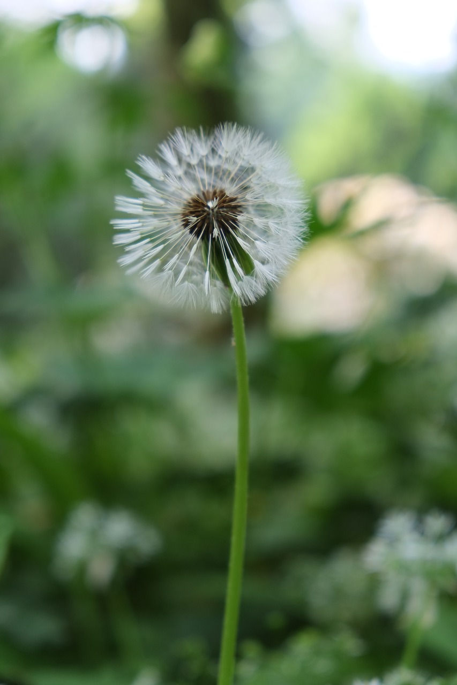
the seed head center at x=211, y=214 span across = 1.4 cm
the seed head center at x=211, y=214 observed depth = 21.9 cm
